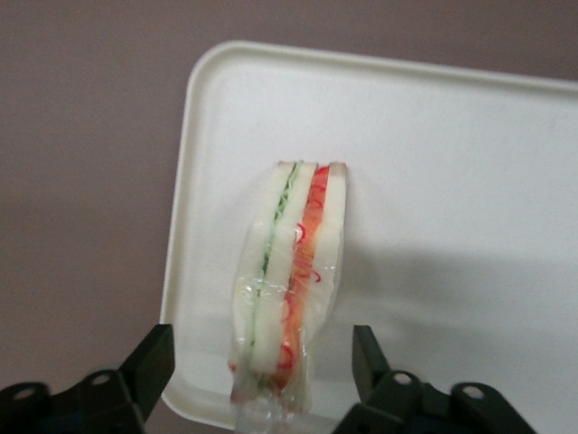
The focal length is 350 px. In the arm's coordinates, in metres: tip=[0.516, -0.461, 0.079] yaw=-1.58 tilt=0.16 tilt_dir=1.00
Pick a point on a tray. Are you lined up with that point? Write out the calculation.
Tray: pixel (461, 271)
Spot straight below the gripper: (265, 333)
Gap right in the picture ≈ 0.114 m
Gap up in the picture ≈ 0.013 m
Picture right, in the arm's axes = (cos(yaw), sin(yaw)) = (cos(-1.58), sin(-1.58)) = (-0.009, -1.000)
Picture up, in the arm's axes = (-sin(yaw), cos(yaw)) = (1.000, -0.009)
Move = gap right × picture right + gap up × picture up = 0.114 × (-0.009, -1.000) + 0.013 × (1.000, -0.009) = (0.012, -0.114) m
Goal = tip + move = (0.516, -0.461) + (0.012, -0.114) = (0.528, -0.575) m
Length of the move = √(0.012² + (-0.114)²) = 0.115 m
Lined up (within 0.02 m)? 0.115 ≥ 0.02, so no
